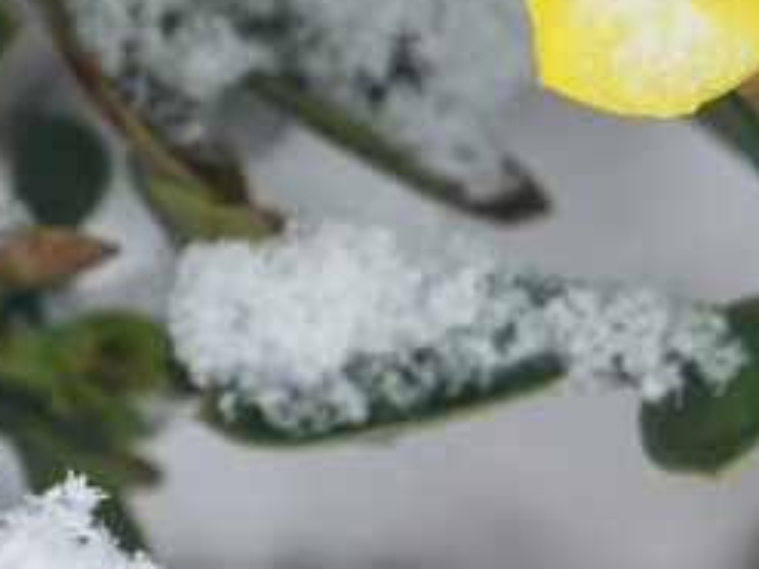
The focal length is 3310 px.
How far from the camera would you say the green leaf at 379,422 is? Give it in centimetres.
approximately 17.0cm

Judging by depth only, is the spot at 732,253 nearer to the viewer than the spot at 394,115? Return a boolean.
false

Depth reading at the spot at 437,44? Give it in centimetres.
approximately 20.1cm

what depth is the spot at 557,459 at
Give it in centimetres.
approximately 26.1cm

